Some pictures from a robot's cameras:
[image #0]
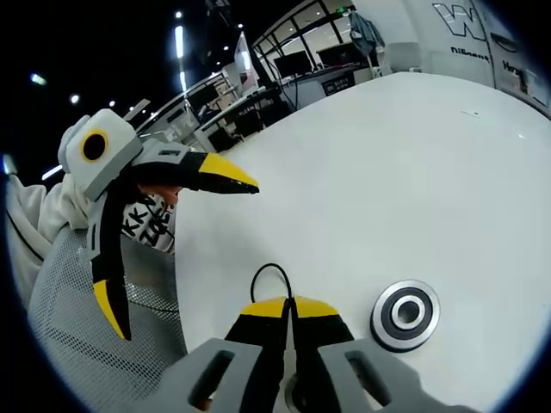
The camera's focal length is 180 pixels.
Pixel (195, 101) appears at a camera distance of 2689 mm.
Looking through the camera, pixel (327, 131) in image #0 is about 312 mm away.
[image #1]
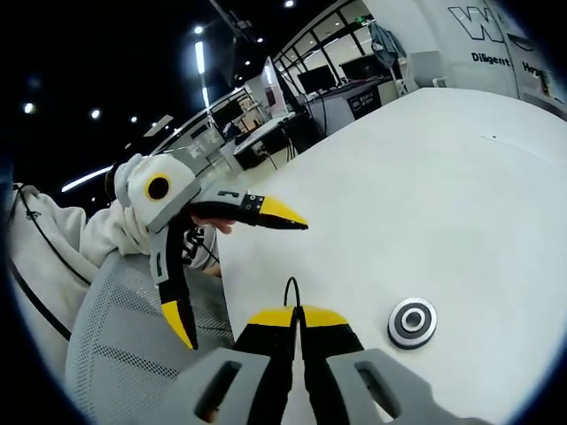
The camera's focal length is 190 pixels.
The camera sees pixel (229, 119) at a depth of 3083 mm.
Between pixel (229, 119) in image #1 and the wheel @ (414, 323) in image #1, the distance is 3789 mm.
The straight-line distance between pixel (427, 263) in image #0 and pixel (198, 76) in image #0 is 5414 mm.
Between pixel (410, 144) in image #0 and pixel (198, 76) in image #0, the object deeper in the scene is pixel (198, 76) in image #0.
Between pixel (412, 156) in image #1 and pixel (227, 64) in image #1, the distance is 762 mm.
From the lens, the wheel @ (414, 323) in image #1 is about 104 mm away.
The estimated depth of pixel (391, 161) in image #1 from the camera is 308 mm.
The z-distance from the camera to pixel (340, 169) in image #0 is 212 mm.
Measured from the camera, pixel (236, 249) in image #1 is 342 mm away.
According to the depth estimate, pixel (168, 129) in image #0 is 3836 mm from the camera.
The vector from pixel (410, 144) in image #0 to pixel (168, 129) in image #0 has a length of 5364 mm.
